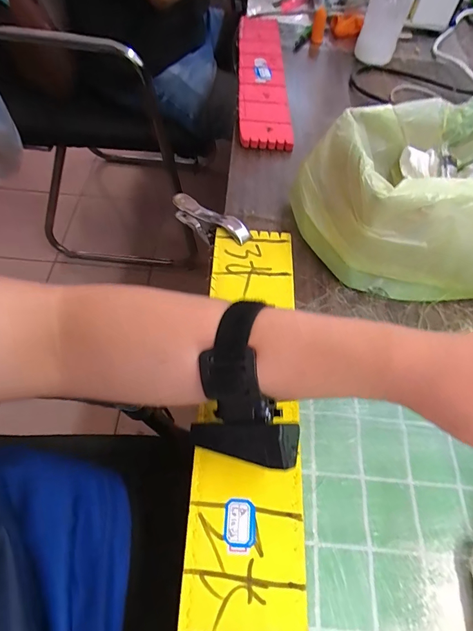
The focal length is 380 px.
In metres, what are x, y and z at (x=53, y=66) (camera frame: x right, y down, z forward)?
(-0.355, -0.482, 0.742)

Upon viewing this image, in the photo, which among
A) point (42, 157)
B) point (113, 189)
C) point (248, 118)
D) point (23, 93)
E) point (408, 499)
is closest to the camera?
point (408, 499)

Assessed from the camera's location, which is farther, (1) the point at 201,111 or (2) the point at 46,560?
(1) the point at 201,111

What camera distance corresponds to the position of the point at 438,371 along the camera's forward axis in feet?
0.606

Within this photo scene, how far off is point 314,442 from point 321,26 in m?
0.696

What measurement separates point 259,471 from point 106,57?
77.4 cm

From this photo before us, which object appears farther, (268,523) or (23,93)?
(23,93)

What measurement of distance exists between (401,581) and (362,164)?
0.315 m

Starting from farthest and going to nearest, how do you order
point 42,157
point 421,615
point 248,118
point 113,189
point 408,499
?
1. point 113,189
2. point 42,157
3. point 248,118
4. point 408,499
5. point 421,615

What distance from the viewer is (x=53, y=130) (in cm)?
87.6

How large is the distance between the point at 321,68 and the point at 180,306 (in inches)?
23.75

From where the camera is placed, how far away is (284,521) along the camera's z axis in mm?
268

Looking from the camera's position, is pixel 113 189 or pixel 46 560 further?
pixel 113 189

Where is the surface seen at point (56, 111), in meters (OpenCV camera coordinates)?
(-0.393, -0.444, 0.838)

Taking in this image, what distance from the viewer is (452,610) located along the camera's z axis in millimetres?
258

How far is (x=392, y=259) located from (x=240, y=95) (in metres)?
0.343

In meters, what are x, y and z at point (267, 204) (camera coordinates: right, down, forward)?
(0.037, -0.130, 0.453)

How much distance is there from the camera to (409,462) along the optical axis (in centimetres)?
30.6

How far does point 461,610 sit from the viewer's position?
0.258 m

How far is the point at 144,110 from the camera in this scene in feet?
2.545

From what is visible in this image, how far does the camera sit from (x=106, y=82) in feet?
2.528

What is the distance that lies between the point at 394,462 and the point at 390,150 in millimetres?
304

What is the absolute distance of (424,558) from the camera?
0.271 m
